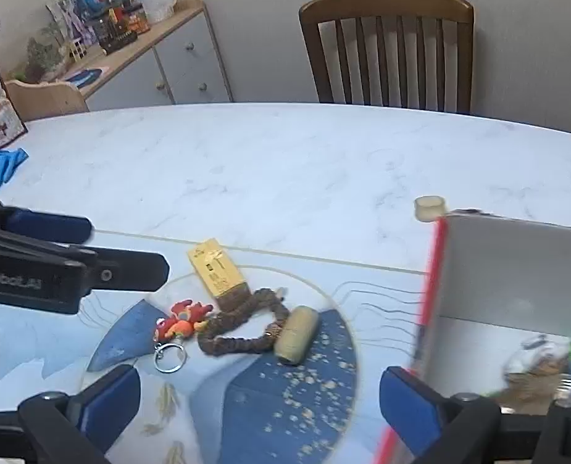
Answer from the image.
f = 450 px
Prompt: Need the farther of the point at <491, 153> and the point at <512, 322> from the camera.
Response: The point at <491, 153>.

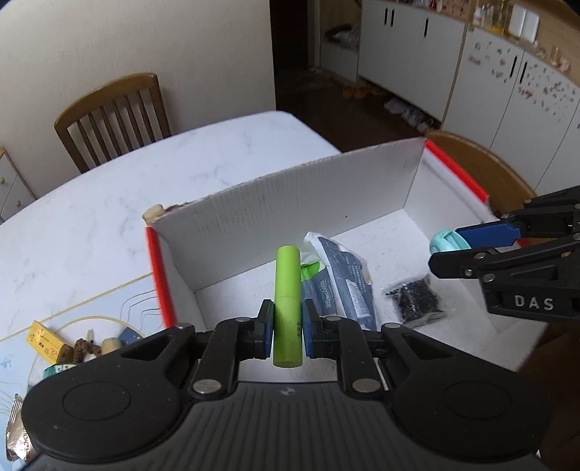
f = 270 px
Prompt: Need the farther of the point at <302, 173> and the point at <375, 422> from the camera.
Response: The point at <302, 173>.

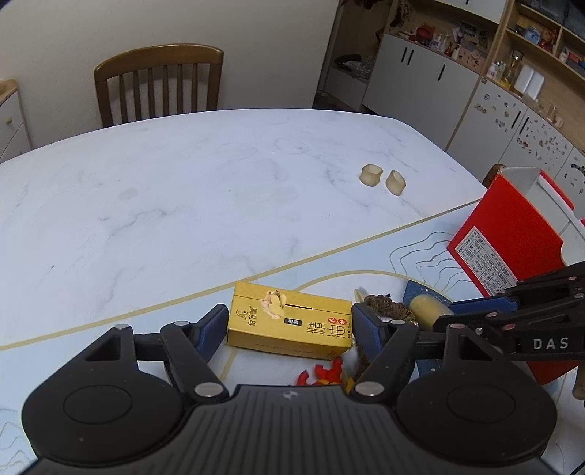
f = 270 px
Prompt: Need the farther of the point at <425, 183> and the point at <447, 273> from the camera.
Response: The point at <425, 183>.

